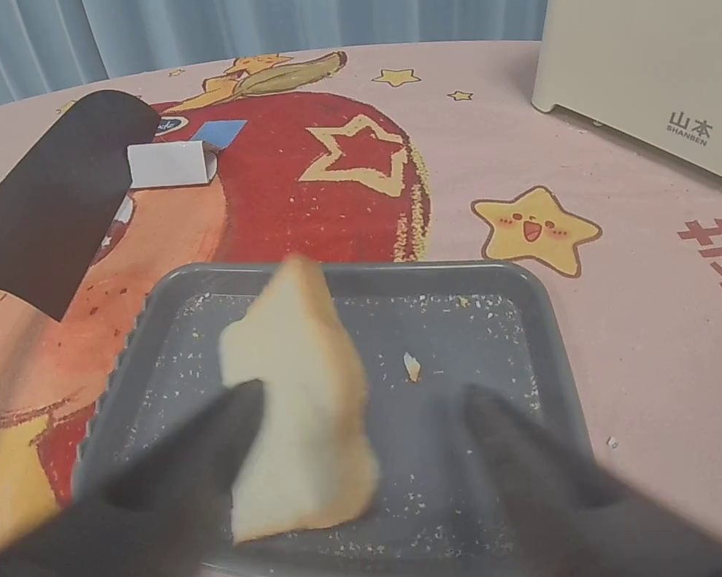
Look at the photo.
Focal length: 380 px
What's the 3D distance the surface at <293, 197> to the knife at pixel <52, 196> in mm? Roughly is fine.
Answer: 124mm
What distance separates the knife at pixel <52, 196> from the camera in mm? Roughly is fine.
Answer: 151mm
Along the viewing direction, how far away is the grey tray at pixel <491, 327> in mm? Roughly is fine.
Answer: 139mm
